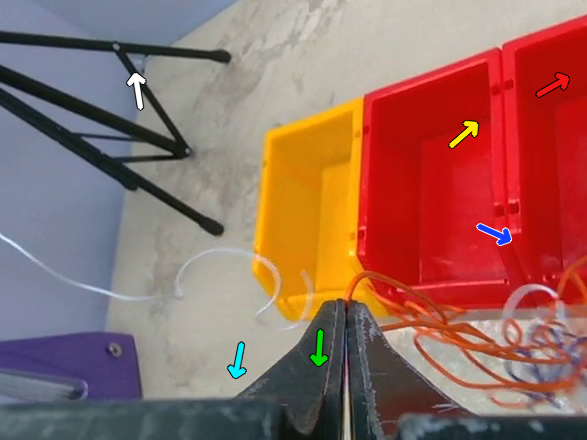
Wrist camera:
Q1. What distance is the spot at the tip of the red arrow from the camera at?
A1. 0.366 m

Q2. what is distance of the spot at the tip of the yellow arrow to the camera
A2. 0.443 m

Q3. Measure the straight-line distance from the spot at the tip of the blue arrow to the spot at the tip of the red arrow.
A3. 0.139 m

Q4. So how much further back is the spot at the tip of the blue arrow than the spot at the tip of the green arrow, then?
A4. 0.226 m

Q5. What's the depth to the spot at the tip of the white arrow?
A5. 0.681 m

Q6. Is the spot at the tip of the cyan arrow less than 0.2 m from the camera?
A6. no

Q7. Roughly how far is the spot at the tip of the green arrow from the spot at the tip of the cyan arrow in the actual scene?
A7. 0.511 m

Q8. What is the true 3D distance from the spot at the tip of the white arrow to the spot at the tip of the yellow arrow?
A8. 0.433 m

